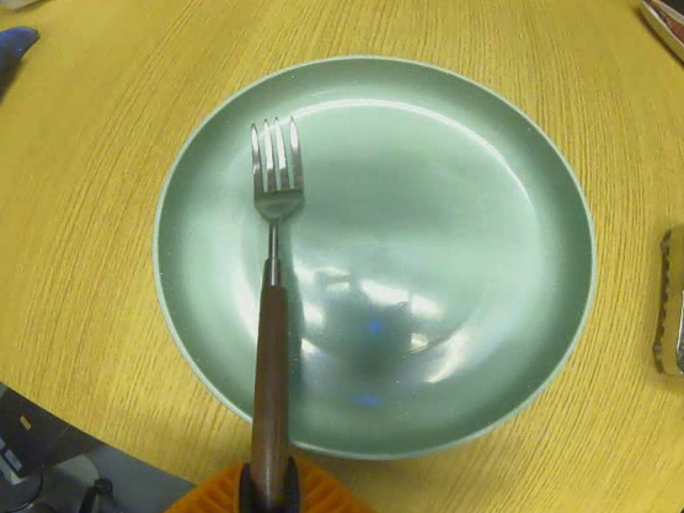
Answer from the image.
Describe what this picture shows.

A fork with a brown handle lies across a shiny green plate on a yellowish wood-grain table, with a few other objects partly visible at the edges.

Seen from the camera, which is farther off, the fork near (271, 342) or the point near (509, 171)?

the point near (509, 171)

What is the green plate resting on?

The green plate is on a table with a yellowish wood-grain surface.

